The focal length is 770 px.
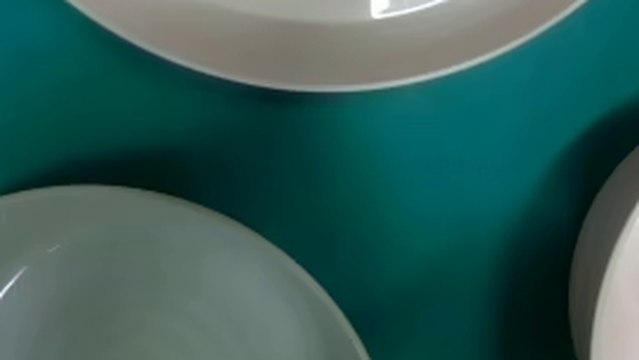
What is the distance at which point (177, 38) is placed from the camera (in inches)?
6.86

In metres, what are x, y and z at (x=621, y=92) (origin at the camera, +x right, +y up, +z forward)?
(0.079, 0.023, 0.192)

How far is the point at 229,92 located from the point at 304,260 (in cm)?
4.7

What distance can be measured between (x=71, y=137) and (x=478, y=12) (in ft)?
0.34

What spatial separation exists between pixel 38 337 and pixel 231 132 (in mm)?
70

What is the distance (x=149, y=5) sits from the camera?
0.18 metres

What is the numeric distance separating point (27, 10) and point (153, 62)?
0.108 feet

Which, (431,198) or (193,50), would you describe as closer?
(193,50)

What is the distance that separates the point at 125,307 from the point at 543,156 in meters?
0.11

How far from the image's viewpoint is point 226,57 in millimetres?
175

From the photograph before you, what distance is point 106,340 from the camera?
0.656 ft

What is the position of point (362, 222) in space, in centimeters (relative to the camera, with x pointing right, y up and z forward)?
(1.2, -1.1, 19.8)

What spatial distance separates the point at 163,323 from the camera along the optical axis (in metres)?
0.20

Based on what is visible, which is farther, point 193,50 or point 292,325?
point 292,325

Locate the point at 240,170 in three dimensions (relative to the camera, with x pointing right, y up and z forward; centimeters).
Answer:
(-1.9, 0.3, 19.6)

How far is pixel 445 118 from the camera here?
7.62 inches

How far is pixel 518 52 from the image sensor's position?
0.19 meters

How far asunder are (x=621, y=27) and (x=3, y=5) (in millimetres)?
155

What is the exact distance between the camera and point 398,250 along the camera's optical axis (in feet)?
0.65

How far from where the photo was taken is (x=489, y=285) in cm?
20.0
